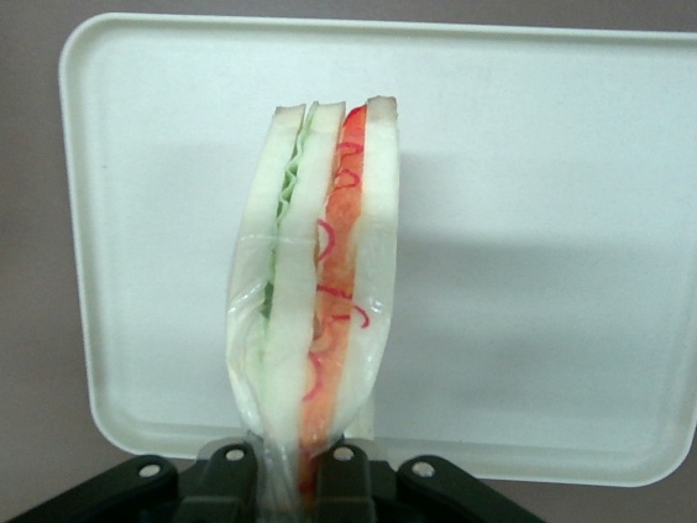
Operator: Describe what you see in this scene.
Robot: A black gripper is at the bottom edge, by a wrapped sandwich with white bread and green and orange-red fillings. Behind it is a pale, rounded rectangular tray on a plain grayish-brown surface.
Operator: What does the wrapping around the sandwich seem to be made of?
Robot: Clear, thin plastic film.
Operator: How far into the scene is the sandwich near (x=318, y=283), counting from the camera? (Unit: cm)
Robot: 13.4 centimeters.
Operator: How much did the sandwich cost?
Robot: I can't tell the sandwich's price from the photo.
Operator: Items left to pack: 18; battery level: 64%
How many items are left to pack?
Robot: There are 18 items left to pack.
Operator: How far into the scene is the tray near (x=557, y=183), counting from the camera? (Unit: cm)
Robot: 27.2 centimeters.
